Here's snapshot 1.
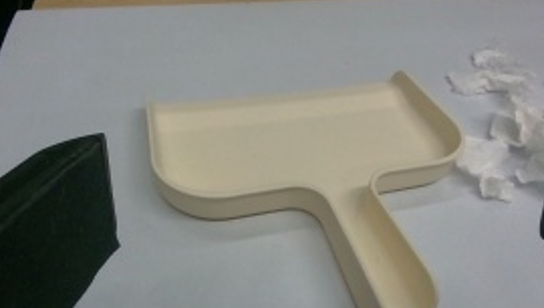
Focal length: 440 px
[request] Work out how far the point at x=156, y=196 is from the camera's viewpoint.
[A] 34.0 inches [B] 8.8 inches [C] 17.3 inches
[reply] [B] 8.8 inches
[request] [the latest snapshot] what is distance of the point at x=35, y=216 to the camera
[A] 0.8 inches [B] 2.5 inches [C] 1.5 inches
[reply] [B] 2.5 inches
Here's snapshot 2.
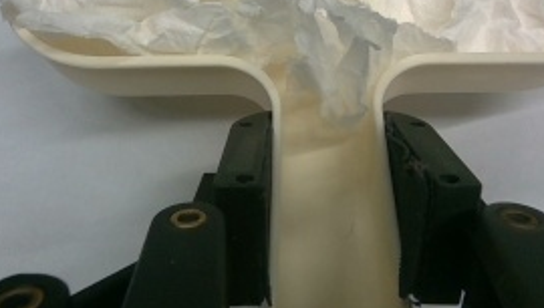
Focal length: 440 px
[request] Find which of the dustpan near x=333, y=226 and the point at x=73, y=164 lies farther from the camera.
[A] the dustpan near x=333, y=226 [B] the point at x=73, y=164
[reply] [B] the point at x=73, y=164
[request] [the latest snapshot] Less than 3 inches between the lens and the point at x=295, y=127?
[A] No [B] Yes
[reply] [A] No
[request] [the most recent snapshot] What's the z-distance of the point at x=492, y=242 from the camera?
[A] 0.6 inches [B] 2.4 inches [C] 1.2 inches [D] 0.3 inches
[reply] [B] 2.4 inches
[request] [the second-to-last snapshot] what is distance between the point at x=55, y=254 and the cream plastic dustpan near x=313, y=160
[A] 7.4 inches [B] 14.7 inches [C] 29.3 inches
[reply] [A] 7.4 inches
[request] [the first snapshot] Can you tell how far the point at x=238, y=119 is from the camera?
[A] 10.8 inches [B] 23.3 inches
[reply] [A] 10.8 inches
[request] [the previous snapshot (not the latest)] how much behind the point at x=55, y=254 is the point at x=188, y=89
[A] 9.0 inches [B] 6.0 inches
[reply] [A] 9.0 inches
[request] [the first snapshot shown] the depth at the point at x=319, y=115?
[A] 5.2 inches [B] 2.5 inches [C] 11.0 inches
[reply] [C] 11.0 inches
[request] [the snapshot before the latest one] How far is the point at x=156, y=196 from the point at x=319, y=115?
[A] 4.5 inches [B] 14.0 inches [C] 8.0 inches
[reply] [A] 4.5 inches
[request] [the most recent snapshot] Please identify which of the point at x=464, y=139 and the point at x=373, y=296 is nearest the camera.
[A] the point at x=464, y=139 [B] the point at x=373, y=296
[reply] [B] the point at x=373, y=296
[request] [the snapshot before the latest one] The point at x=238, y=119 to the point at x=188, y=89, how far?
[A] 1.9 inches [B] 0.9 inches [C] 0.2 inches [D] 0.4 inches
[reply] [A] 1.9 inches
